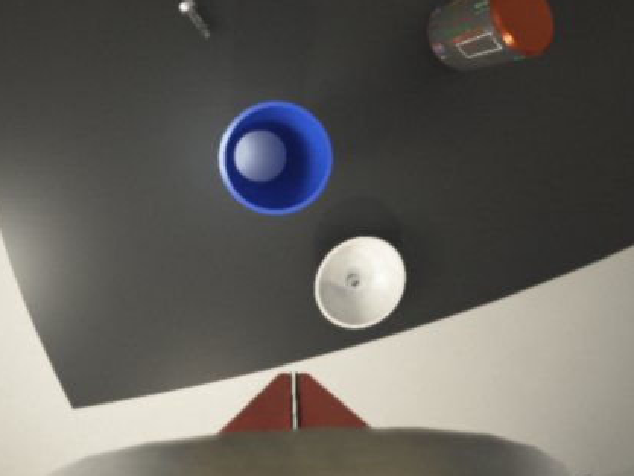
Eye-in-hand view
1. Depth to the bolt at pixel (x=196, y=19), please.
I'd estimate 297 mm.
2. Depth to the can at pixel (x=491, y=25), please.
I'd estimate 267 mm.
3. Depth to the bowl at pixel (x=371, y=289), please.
I'd estimate 398 mm.
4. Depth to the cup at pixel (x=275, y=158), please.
I'd estimate 348 mm.
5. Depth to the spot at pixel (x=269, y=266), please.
I'd estimate 372 mm.
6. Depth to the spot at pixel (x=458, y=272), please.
I'd estimate 427 mm.
